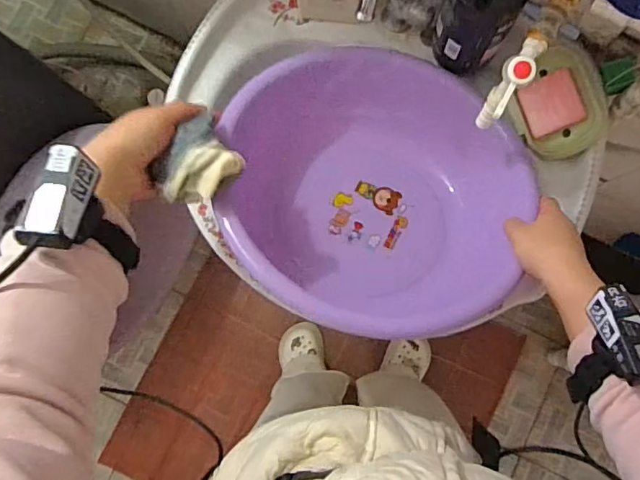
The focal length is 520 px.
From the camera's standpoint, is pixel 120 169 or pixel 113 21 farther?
pixel 113 21

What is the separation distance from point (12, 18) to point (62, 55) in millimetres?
194

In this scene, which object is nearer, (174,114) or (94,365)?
(94,365)

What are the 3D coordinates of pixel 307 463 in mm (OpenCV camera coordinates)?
(-9, 172, 404)

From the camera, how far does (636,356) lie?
1.123ft

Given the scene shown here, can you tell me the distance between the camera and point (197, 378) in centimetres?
132.2

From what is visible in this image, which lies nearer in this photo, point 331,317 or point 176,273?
point 331,317

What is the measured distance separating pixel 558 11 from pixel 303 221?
0.34 meters

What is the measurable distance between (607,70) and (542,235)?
25.7 centimetres

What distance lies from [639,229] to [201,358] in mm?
1085

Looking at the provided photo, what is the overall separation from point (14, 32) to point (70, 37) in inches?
7.61

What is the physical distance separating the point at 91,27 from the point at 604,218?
1341 mm

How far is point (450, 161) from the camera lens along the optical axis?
0.63m

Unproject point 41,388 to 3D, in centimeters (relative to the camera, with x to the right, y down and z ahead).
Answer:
(-16.6, 8.9, 32.7)

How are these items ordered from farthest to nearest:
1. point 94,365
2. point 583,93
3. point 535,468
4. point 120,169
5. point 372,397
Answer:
point 535,468 → point 372,397 → point 583,93 → point 120,169 → point 94,365

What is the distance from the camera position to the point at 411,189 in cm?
65.0

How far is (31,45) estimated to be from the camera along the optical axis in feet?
4.58

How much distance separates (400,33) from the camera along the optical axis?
648mm

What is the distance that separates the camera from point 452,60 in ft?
1.93

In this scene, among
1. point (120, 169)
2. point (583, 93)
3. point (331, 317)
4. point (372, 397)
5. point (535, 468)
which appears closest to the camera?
point (120, 169)

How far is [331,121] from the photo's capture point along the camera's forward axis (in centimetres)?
63.5

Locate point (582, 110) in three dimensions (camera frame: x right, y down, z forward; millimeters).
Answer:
(301, -148, 581)

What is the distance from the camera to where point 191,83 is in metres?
0.65
